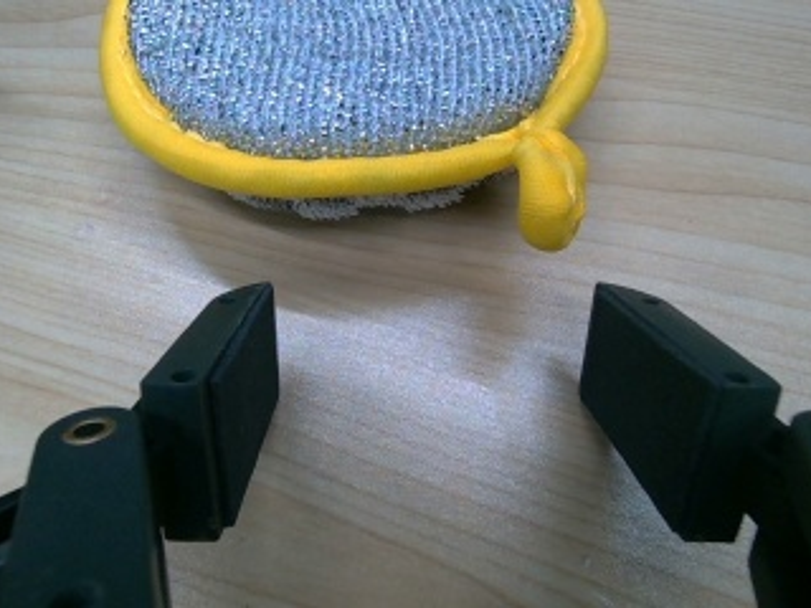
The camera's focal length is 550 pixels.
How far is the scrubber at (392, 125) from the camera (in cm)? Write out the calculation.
Physical size: about 9.1 cm
Endpoints: (120, 125), (568, 125)
Size in pixels = 568 - 120 = 448 px
Depth = focal length * physical size / size in pixels = 550 * 9.1 / 448 = 11.2 cm
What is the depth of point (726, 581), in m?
0.093
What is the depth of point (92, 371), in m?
0.111
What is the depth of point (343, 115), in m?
0.104
